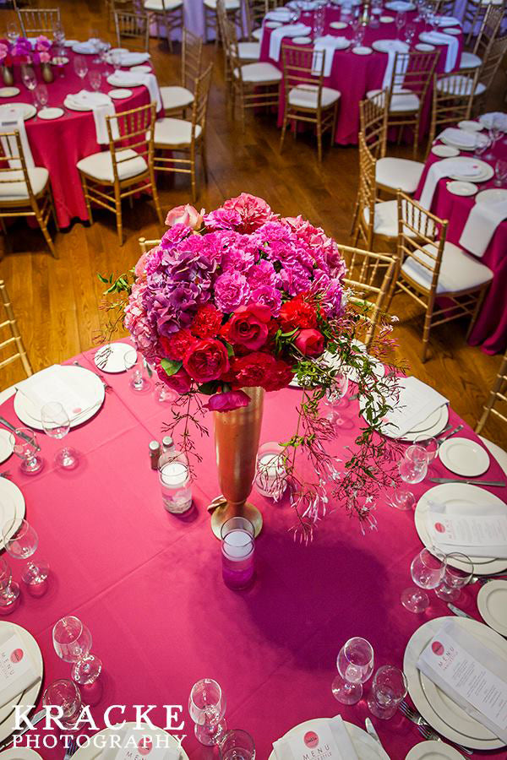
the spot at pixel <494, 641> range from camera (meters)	1.8
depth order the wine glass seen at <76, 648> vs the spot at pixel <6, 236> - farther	spot at pixel <6, 236>
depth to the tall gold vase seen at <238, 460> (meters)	1.8
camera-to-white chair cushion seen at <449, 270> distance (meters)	3.6
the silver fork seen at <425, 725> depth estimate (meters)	1.7
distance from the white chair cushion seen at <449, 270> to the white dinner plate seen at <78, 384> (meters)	2.0
